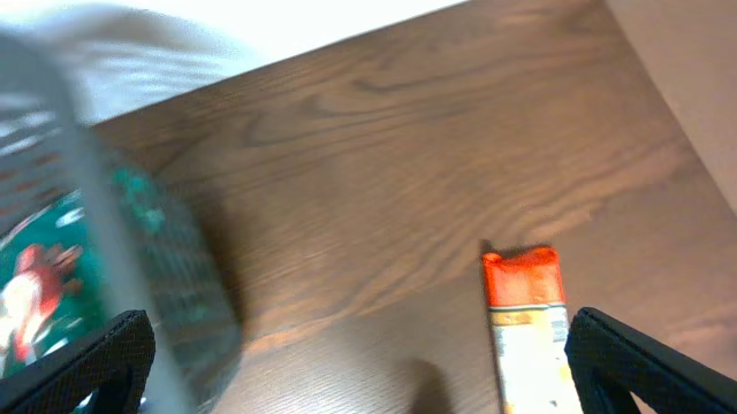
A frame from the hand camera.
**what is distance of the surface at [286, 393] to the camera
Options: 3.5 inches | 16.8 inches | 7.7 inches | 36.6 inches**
16.8 inches

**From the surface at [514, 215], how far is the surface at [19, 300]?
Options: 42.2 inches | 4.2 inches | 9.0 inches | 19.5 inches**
19.5 inches

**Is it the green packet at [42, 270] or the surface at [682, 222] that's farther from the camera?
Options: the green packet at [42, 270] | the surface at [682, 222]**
the surface at [682, 222]

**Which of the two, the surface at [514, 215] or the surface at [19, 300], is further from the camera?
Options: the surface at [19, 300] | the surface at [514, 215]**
the surface at [514, 215]

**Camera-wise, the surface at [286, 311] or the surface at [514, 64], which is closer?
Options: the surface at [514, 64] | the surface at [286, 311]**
the surface at [286, 311]

